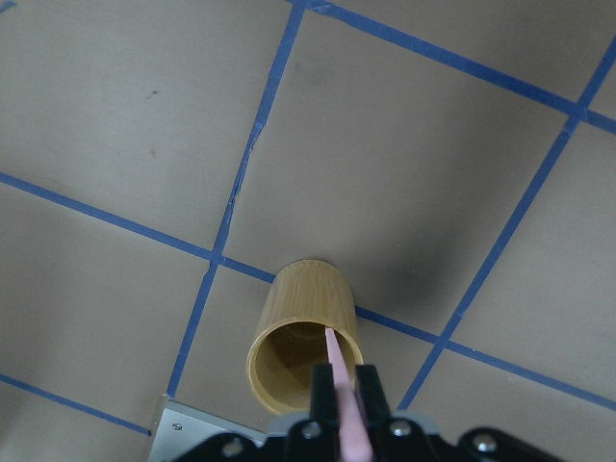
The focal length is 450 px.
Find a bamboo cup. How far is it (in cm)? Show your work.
Position in the image: (309, 300)
Edges: (253, 343), (356, 326)
Size in the image = sqrt((356 - 253)^2 + (343 - 326)^2) = 104 px
Real size: about 7.7 cm
Depth = focal length * real size / size in the image = 450 * 7.7 / 104 = 33.3 cm
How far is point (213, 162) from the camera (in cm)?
39.7
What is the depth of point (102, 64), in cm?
37.6
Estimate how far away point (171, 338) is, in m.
0.470
